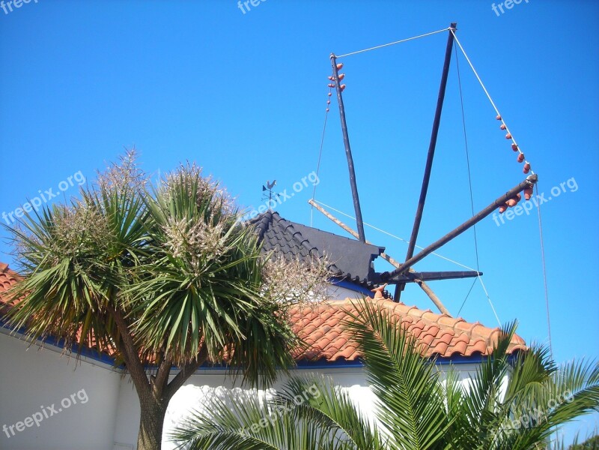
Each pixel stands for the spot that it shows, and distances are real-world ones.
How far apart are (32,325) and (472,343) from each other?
19.6 ft

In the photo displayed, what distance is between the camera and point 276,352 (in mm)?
8172

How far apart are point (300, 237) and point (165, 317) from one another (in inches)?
356

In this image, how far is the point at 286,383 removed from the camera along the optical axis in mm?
9227

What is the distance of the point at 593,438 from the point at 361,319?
110 inches

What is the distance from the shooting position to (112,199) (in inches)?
310

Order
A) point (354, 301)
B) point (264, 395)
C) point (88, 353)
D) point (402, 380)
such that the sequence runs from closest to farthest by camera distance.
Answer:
point (402, 380) → point (264, 395) → point (88, 353) → point (354, 301)

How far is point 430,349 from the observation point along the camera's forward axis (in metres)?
8.88

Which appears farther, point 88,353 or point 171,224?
point 88,353

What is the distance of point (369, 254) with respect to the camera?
16.5 meters

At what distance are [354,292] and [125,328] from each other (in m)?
7.74

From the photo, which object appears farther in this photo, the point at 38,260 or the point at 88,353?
the point at 88,353

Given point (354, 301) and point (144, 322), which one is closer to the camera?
point (144, 322)

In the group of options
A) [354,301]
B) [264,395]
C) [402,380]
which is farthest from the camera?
[354,301]

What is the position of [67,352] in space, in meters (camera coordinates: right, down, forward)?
(-3.46, 1.89, 9.27)

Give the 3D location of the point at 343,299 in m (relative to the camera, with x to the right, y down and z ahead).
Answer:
(0.98, 1.67, 13.99)

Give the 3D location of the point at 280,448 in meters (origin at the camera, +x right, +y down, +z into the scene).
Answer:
(-0.21, 2.50, 6.98)

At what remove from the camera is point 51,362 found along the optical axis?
952 centimetres

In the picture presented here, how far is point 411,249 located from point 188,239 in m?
10.6

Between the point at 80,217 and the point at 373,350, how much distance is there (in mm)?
3825

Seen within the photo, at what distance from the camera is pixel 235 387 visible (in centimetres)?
963

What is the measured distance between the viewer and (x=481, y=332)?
30.3 feet

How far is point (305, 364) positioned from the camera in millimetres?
9398
